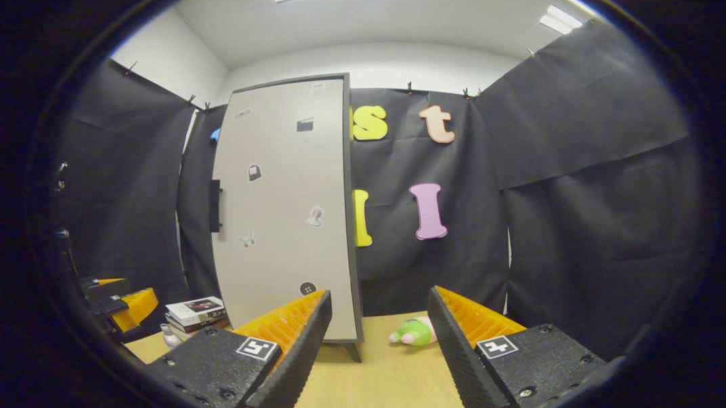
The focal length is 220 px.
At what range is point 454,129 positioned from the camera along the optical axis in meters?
1.09

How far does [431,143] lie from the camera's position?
1.09 meters

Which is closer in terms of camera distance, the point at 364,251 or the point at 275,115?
the point at 275,115

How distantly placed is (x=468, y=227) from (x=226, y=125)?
1141 millimetres

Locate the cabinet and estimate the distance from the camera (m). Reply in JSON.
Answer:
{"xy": [286, 209], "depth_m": 0.484}

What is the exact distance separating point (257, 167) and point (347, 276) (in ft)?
1.23

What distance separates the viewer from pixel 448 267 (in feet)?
3.24

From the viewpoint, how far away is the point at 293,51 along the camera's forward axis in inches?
54.48

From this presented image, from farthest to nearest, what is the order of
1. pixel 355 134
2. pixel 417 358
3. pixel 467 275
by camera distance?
pixel 355 134, pixel 467 275, pixel 417 358

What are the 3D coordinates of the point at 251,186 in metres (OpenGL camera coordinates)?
(-0.280, 0.051, -0.493)

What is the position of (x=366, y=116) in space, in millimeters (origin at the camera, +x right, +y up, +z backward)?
(12, 565, -1136)

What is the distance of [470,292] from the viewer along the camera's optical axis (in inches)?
37.79

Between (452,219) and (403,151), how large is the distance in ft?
1.55

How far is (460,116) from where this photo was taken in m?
1.10

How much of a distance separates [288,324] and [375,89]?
1.40 m

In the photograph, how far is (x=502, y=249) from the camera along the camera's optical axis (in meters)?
0.96

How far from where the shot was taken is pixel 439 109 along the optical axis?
1126 millimetres

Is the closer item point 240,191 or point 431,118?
point 240,191
